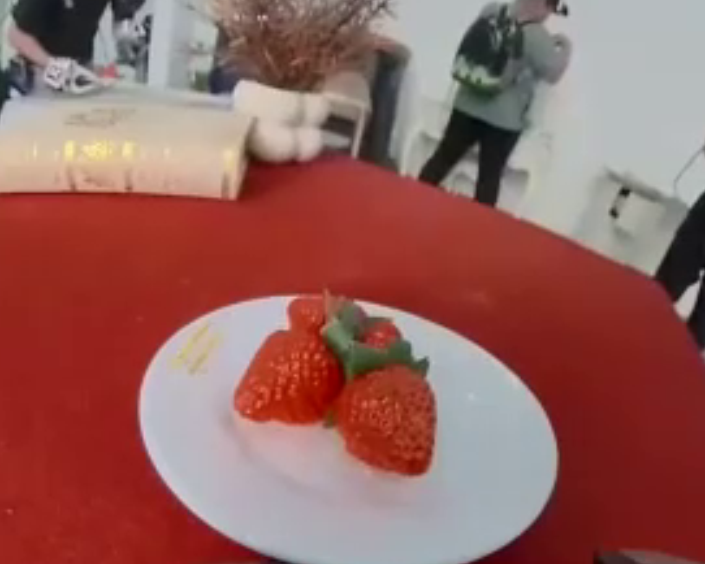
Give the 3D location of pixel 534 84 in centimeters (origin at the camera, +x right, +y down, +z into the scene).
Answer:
(97.1, -117.4, 204.5)

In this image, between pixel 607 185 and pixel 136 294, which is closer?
pixel 136 294

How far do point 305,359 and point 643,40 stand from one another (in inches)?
128.41

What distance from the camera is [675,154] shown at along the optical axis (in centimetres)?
223.7

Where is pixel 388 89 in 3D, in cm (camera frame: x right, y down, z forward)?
(19.8, -127.0, 255.6)

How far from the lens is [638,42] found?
2.135m

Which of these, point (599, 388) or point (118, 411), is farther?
point (599, 388)

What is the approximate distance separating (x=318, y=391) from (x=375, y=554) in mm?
57

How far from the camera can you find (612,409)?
0.181 m

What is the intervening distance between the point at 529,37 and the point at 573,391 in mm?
2290

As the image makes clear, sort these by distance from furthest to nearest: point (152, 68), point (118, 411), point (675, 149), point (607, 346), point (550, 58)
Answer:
point (152, 68), point (675, 149), point (550, 58), point (607, 346), point (118, 411)

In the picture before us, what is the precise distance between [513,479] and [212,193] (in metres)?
0.301

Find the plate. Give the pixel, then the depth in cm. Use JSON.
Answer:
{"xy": [308, 489], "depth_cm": 11.1}

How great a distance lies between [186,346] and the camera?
15.9 centimetres

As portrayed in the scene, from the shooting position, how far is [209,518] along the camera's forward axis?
0.095 m

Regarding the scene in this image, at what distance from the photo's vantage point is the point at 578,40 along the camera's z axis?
2.303 m

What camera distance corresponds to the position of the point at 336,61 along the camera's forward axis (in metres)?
0.424

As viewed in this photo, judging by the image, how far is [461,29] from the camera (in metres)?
2.619
